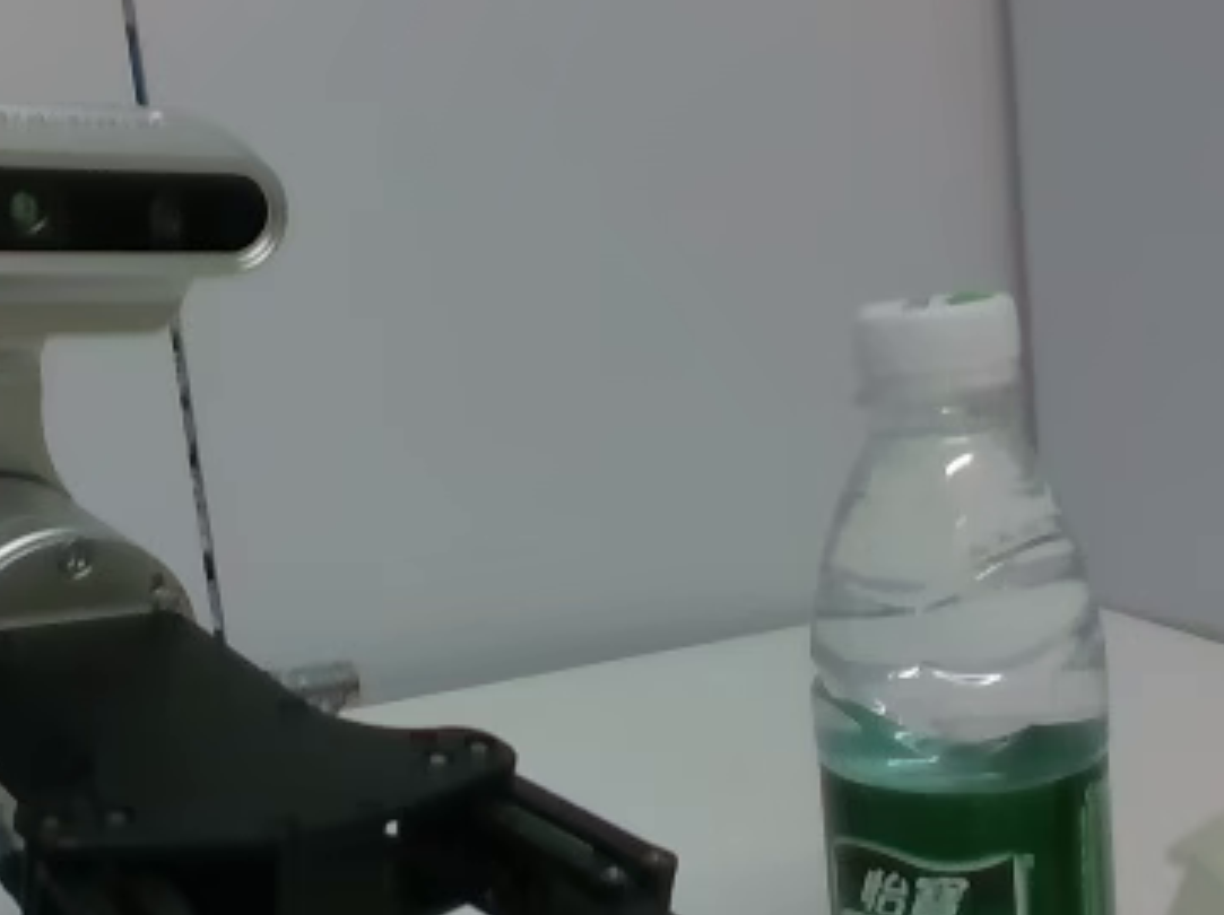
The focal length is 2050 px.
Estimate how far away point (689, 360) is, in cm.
85.7
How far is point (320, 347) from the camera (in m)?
0.821
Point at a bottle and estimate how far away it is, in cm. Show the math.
Pixel: (961, 648)
Opposite edges: (819, 728), (1103, 716)
Apparent size = √((1103 - 819)² + (728 - 716)²) = 284 px
Physical size ≈ 5.6 cm
Distance from the camera = focal length × physical size / apparent size = 2050 × 5.6 / 284 = 40.4 cm
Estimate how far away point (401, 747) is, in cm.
33.9
